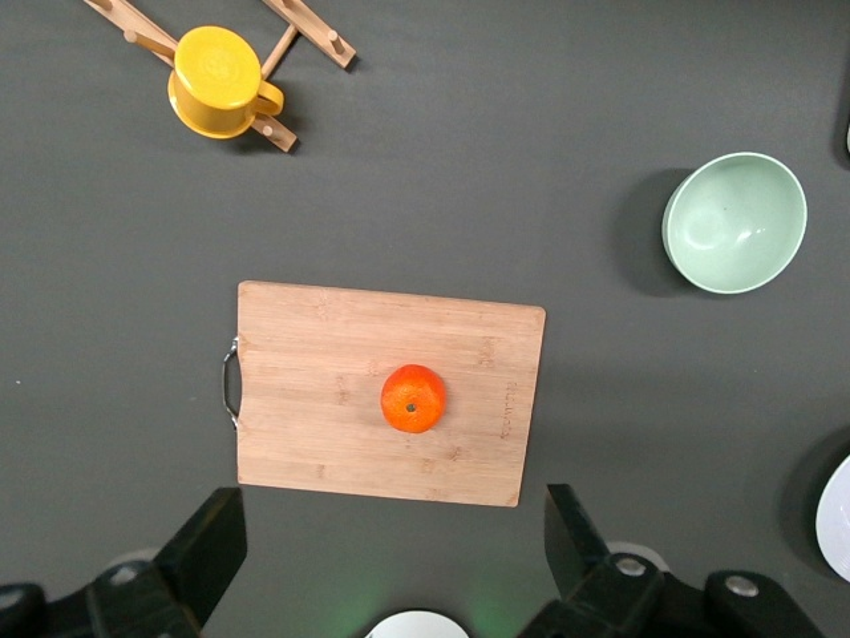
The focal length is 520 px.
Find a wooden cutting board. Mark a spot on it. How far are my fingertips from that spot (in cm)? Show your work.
Where the fingertips would meet: pixel (396, 519), depth ≈ 16.4 cm
Wooden cutting board: pixel (307, 400), depth ≈ 58.0 cm
Ahead = object depth - fingertip depth = 58.0 - 16.4 = 41.6 cm
Right of the fingertips ≈ -12.7 cm
Down from the fingertips ≈ 2.3 cm
Straight-line distance = sqrt(ahead^2 + right^2 + down^2) = sqrt(41.6^2 + (-12.7)^2 + 2.3^2) = 43.6 cm
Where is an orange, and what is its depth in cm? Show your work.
Pixel: (413, 396)
Edge pixels: (407, 432), (420, 366)
Size in the image = sqrt((420 - 407)^2 + (432 - 366)^2) = 67 px
Actual size ≈ 7.0 cm
Depth = focal length * actual size / size in the image = 520 * 7.0 / 67 = 54.3 cm
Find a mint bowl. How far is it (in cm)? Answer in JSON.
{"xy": [733, 221], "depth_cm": 53.6}
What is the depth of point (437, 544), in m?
0.627
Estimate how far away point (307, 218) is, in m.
0.546
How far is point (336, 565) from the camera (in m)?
0.633
